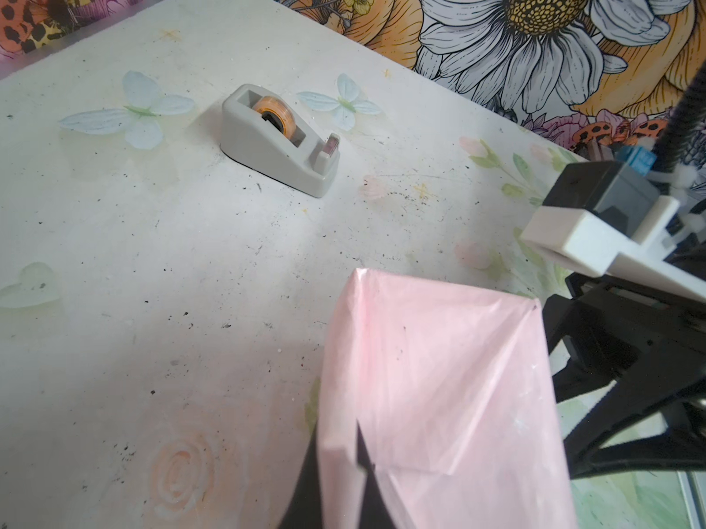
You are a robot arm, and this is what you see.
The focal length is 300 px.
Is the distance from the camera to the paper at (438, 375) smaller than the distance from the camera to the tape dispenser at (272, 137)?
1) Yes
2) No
1
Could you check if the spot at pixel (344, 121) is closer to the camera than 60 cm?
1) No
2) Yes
2
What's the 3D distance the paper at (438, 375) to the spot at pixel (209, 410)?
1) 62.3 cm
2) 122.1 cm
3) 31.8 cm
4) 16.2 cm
4
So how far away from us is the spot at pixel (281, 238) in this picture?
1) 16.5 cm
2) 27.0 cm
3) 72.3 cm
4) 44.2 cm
2
